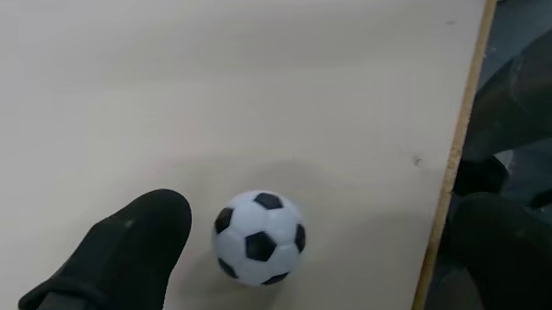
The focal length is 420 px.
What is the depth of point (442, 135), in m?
0.142
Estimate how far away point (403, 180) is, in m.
0.133
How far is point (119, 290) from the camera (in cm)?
6.6
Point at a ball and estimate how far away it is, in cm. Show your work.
Position in the image: (258, 238)
Edges: (212, 238), (305, 238)
Apparent size = 305 - 212 = 93 px
Real size ≈ 2.3 cm
Distance = focal length × real size / apparent size = 420 × 2.3 / 93 = 10.4 cm
